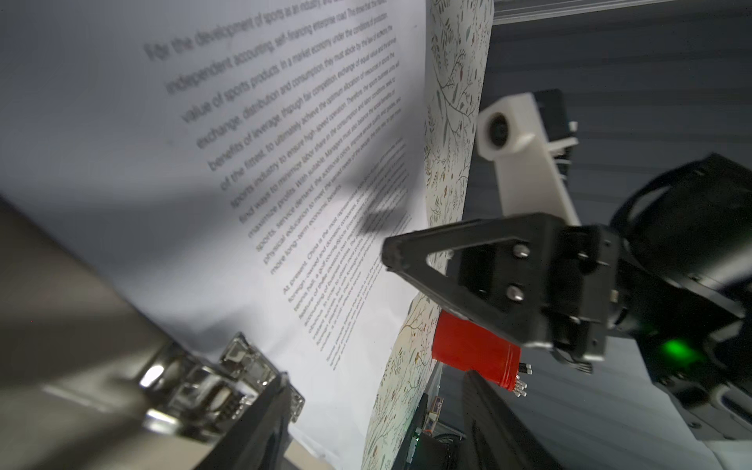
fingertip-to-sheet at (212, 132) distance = 9 cm
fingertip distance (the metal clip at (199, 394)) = 6 cm
